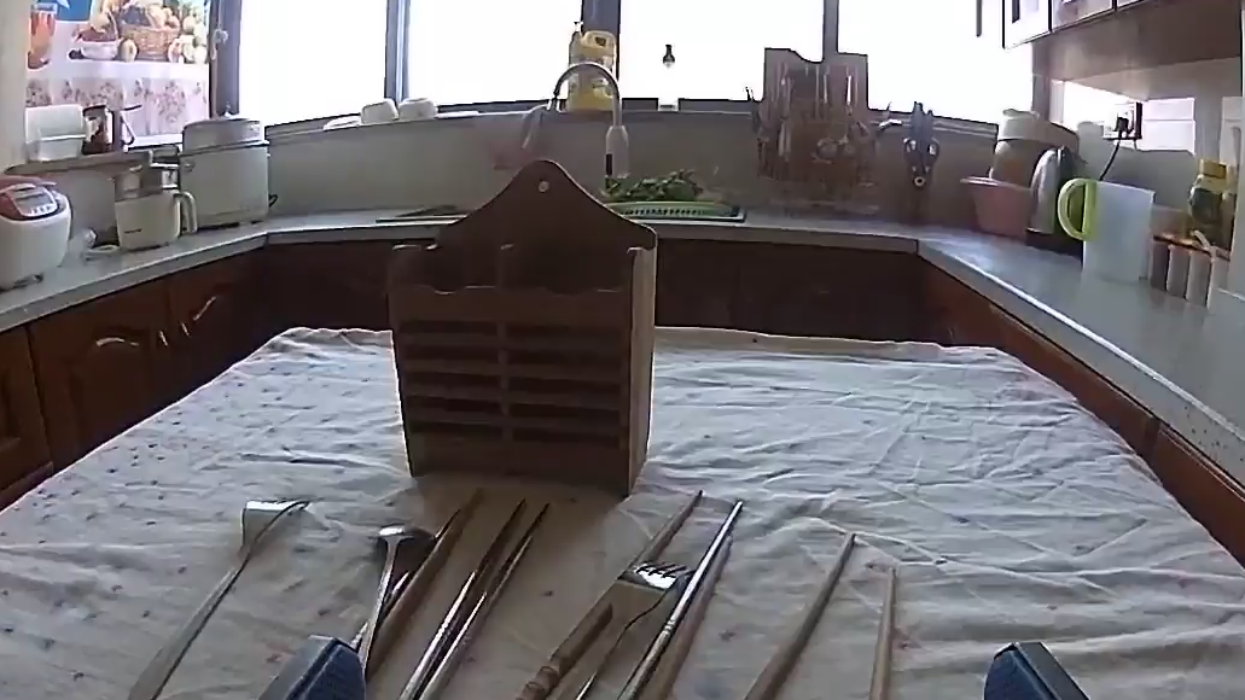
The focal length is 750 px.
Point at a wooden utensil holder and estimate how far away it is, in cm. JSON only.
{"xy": [524, 315], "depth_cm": 39.6}
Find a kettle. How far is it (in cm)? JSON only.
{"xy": [1041, 222], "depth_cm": 138.8}
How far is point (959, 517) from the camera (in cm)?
39.6
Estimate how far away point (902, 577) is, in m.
0.341
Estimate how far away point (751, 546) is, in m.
0.371
